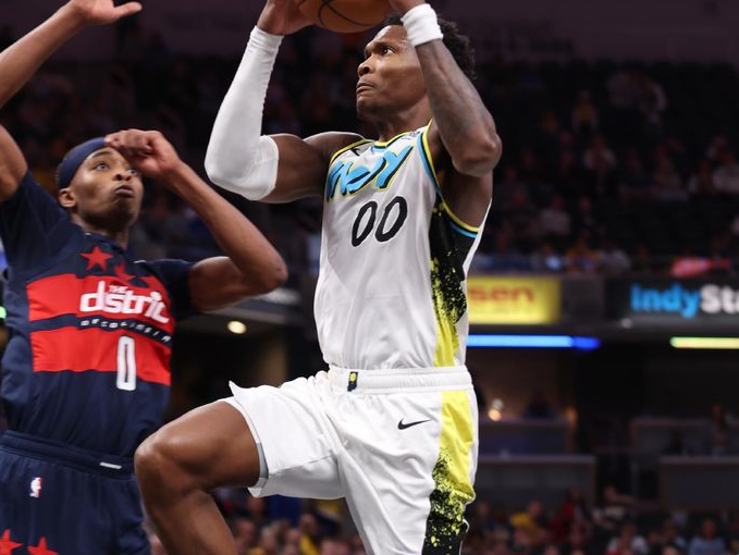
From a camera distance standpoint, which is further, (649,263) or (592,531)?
(649,263)

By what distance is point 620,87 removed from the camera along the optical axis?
83.7ft

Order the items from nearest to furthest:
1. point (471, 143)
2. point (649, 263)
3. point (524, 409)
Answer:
point (471, 143) < point (649, 263) < point (524, 409)

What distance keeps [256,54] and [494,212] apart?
1719 centimetres

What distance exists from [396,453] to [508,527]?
514 inches

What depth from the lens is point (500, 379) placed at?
83.0ft

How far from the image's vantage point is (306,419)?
402 cm

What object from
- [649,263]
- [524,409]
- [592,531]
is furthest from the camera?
[524,409]

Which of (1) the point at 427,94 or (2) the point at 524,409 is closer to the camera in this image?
(1) the point at 427,94

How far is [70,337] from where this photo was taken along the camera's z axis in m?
4.12

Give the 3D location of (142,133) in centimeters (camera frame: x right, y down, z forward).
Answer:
(-69, -44, 409)

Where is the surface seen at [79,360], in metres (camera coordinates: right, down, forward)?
(-0.89, 0.26, 4.11)

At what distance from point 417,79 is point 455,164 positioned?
56cm

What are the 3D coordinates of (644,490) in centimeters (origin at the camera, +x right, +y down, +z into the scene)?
(389, 301, 1889)

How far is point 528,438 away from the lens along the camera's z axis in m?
19.2

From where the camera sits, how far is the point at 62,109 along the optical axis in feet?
62.6

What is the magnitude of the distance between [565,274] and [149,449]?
16.4 metres

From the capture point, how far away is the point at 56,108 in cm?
1899

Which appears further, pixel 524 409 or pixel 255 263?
pixel 524 409

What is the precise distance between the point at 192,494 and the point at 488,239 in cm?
1716

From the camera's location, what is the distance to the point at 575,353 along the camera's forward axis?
2452 cm

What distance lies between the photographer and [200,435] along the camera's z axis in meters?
3.82

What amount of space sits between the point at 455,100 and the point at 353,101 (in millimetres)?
19323
